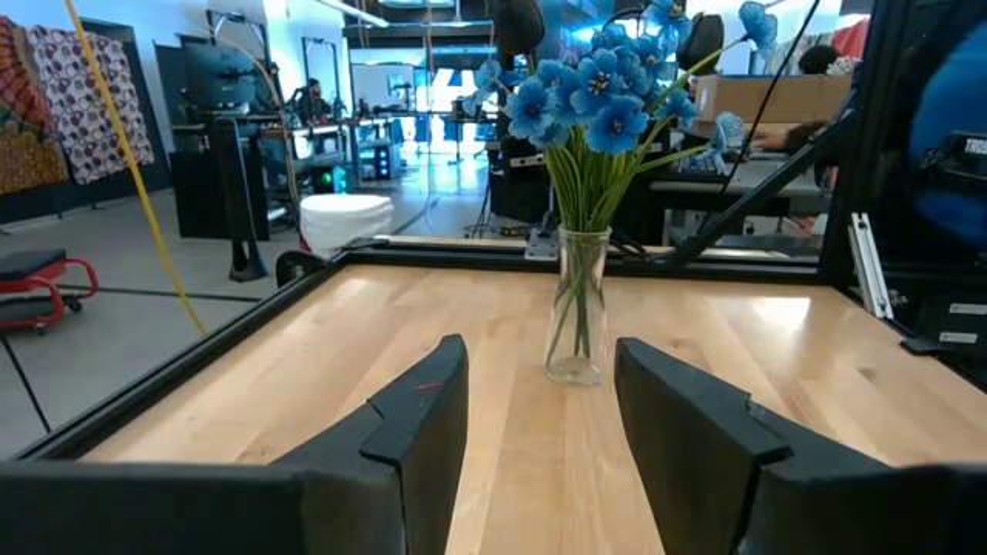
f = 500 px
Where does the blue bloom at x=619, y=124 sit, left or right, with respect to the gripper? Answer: right
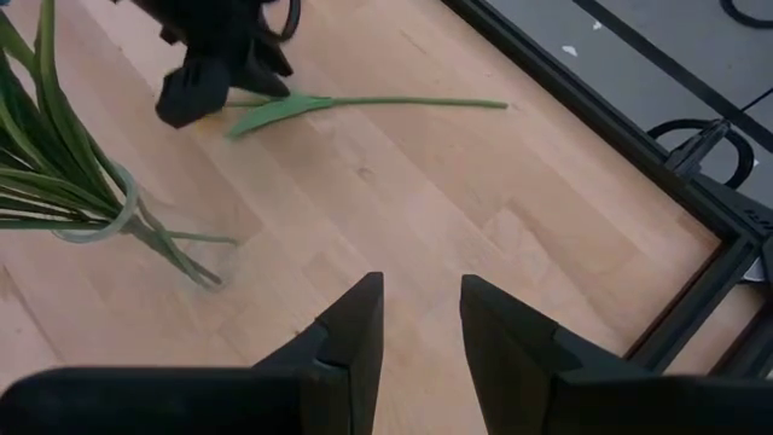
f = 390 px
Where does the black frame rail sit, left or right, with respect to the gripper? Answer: right
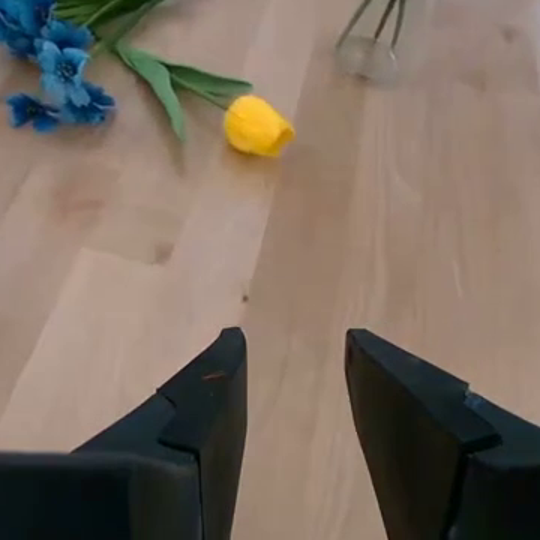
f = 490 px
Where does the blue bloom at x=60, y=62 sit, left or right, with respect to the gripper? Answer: left
